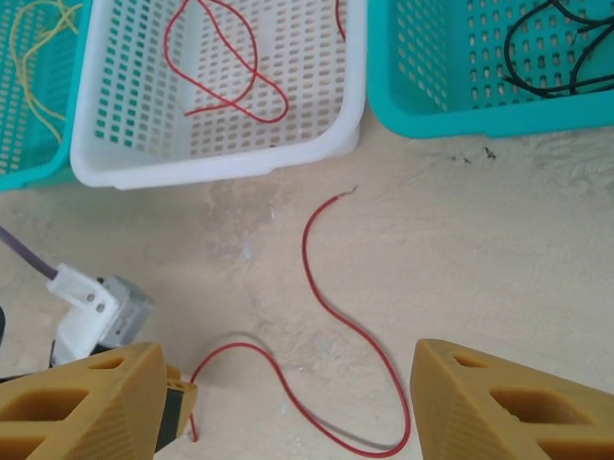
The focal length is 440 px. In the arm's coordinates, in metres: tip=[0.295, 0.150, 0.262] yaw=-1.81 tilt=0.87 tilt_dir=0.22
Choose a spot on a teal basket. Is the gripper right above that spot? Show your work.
Teal basket: pixel (442, 8)
Going straight down, the gripper lands at: (456, 341)
Offset right in the image ≈ 0.017 m (as if seen from straight overhead; perspective puts the point's pixel left of the landing spot)
Offset up in the image ≈ 0.251 m
Image right, in the arm's axes = (cos(yaw), sin(yaw)) = (cos(-1.81), sin(-1.81)) = (-0.237, -0.972)
Image up, in the arm's axes = (-sin(yaw), cos(yaw)) = (0.972, -0.237)
Move = offset right × image right + offset up × image up = 0.017 × (-0.237, -0.972) + 0.251 × (0.972, -0.237) = (0.240, -0.076) m
New position = tip + move = (0.295, 0.150) + (0.240, -0.076) = (0.535, 0.074) m
Distance to move = √(0.240² + (-0.076)²) = 0.252 m
Lined up (within 0.02 m)? 0.252 ≥ 0.02, so no
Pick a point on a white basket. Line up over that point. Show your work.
White basket: pixel (136, 139)
Going straight down, the gripper lands at: (456, 341)
Offset right in the image ≈ -0.263 m
Offset up in the image ≈ 0.181 m
Image right, in the arm's axes = (cos(yaw), sin(yaw)) = (cos(-1.81), sin(-1.81)) = (-0.237, -0.972)
Image up, in the arm's axes = (-sin(yaw), cos(yaw)) = (0.972, -0.237)
Move = offset right × image right + offset up × image up = -0.263 × (-0.237, -0.972) + 0.181 × (0.972, -0.237) = (0.238, 0.213) m
New position = tip + move = (0.295, 0.150) + (0.238, 0.213) = (0.533, 0.363) m
Distance to move = √(0.238² + 0.213²) = 0.319 m
Already lined up (within 0.02 m)? 0.319 ≥ 0.02, so no
